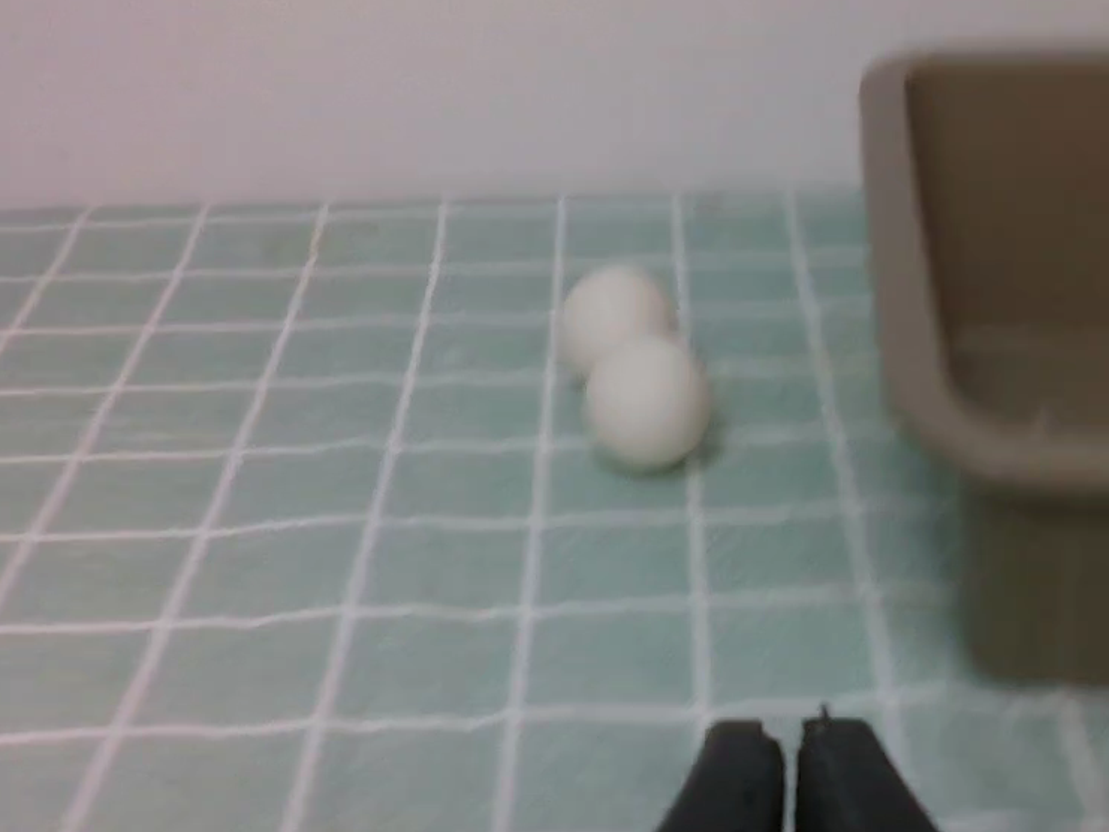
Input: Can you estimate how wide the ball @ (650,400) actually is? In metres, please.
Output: My estimate is 0.038 metres.
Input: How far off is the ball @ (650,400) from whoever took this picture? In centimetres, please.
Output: That's 40.5 centimetres.
